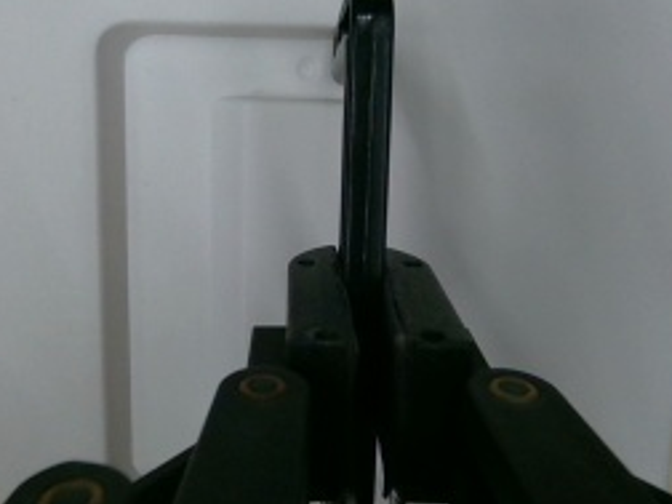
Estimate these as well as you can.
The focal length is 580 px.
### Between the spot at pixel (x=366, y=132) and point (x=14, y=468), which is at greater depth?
point (x=14, y=468)

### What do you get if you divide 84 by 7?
Dividing 84 by 7 gives 12.

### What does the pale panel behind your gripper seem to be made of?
Smooth plastic, by the look of it

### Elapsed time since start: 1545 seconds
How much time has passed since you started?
1545 seconds

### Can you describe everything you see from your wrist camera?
My dark gripper fingers are closed around a long, thin, black object that points up toward the top of the view. Behind it is a plain whitish surface with a recessed, round-cornered shape on the left. The scene is dim and otherwise uncluttered.

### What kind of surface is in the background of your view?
It's a plain, pale grey or white surface with a rounded, recessed outline moulded into it.

